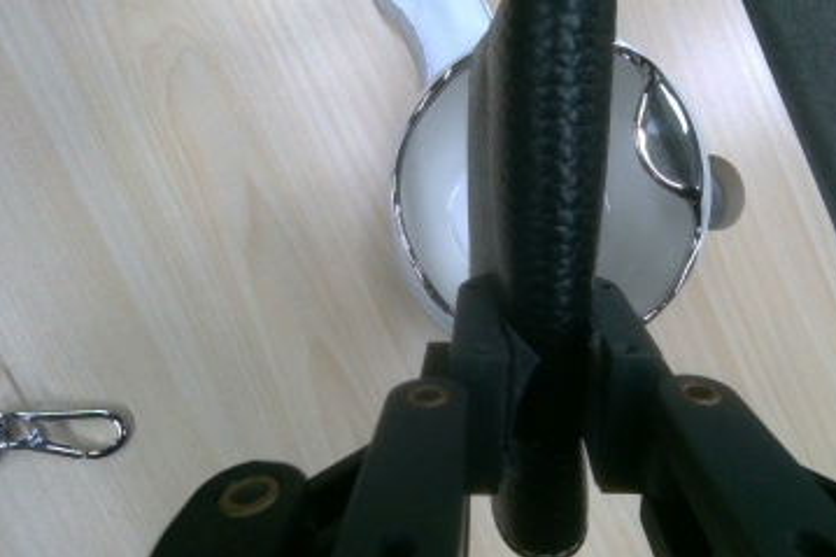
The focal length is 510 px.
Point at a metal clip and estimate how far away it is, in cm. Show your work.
Location: (22, 432)
Edges: (62, 411), (62, 455)
Size in the image = 455 - 411 = 44 px
Real size ≈ 1.9 cm
Depth = focal length × real size / size in the image = 510 × 1.9 / 44 = 22.0 cm
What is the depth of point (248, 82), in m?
0.25
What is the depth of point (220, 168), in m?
0.25
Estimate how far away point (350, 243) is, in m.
0.26
